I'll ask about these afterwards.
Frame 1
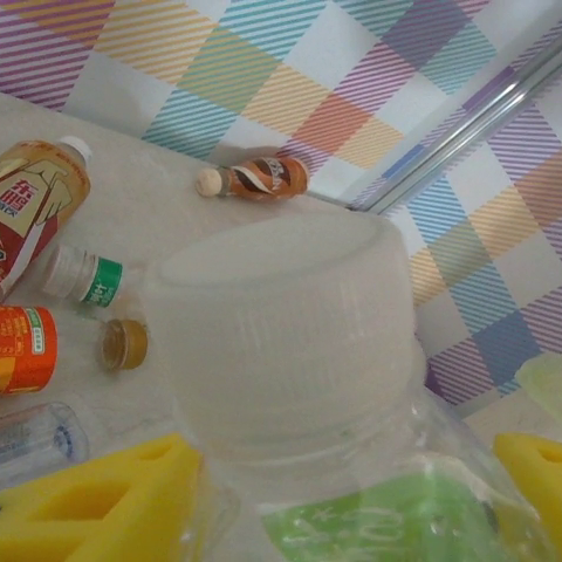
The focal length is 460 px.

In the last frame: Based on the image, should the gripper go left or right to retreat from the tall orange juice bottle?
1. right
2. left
1
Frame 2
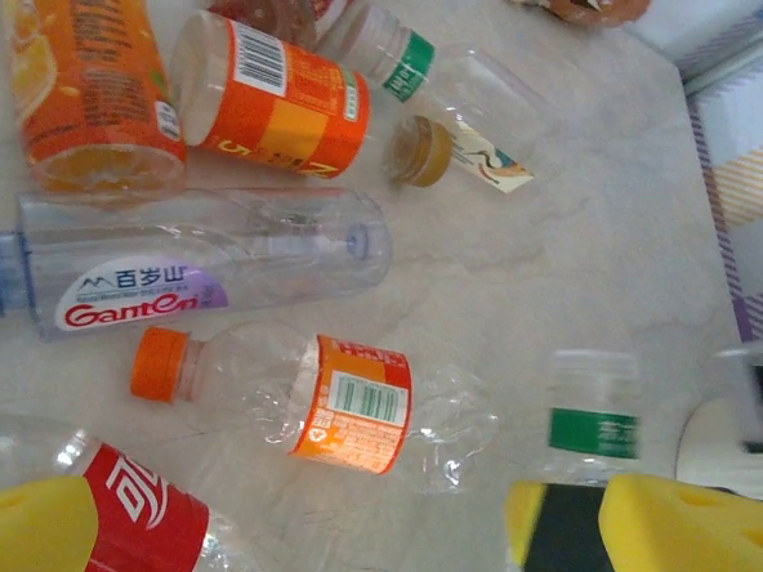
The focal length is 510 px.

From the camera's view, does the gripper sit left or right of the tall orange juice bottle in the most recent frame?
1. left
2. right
2
